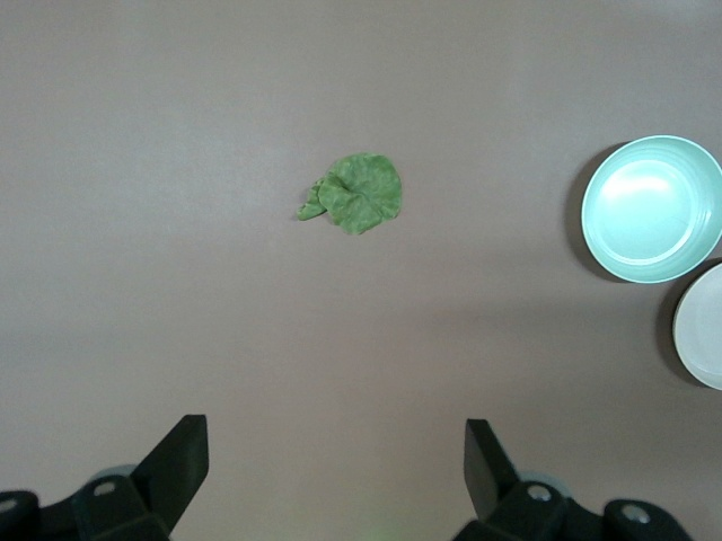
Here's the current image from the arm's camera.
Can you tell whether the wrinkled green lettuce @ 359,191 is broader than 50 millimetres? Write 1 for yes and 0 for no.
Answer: 1
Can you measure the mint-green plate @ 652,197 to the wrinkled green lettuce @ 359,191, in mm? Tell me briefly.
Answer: Somewhere around 409 millimetres.
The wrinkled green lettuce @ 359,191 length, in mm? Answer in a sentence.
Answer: My estimate is 147 millimetres.
